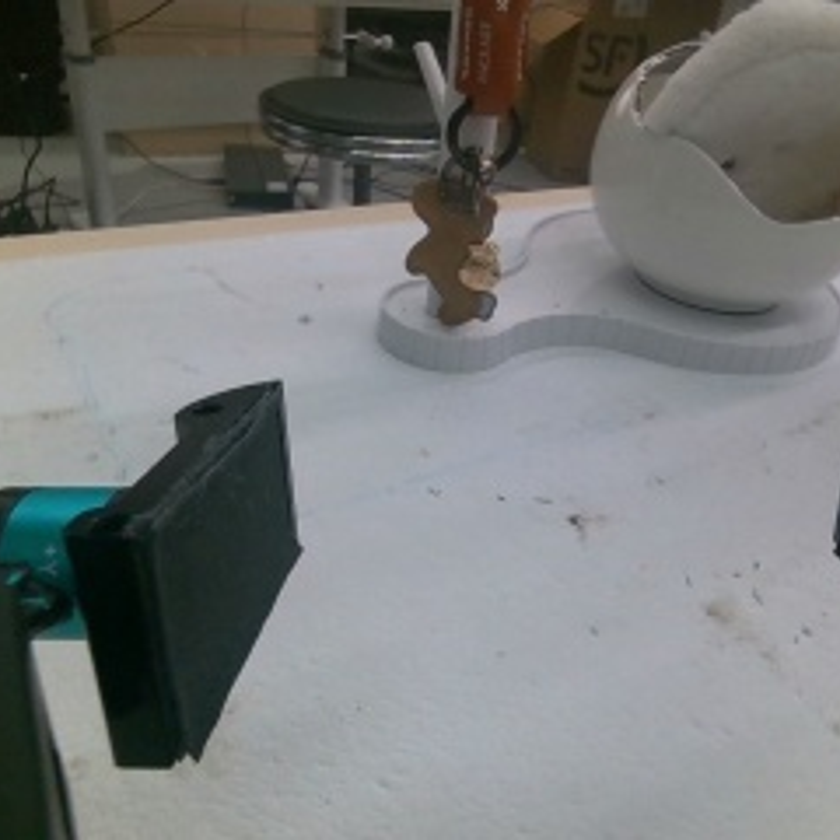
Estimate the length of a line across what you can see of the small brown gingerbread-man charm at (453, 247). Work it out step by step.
Physical size: about 4.9 cm
Opposite edges: (453, 201), (453, 323)
Size in the image = 323 - 201 = 122 px
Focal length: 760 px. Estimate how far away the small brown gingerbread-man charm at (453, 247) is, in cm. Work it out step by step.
Depth = focal length * physical size / size in the image = 760 * 4.9 / 122 = 30.5 cm
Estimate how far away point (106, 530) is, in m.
0.07
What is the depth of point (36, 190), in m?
1.89
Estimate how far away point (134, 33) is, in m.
1.67
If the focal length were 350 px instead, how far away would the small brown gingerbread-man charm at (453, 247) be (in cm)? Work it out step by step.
Depth = focal length * physical size / size in the image = 350 * 4.9 / 122 = 14.1 cm
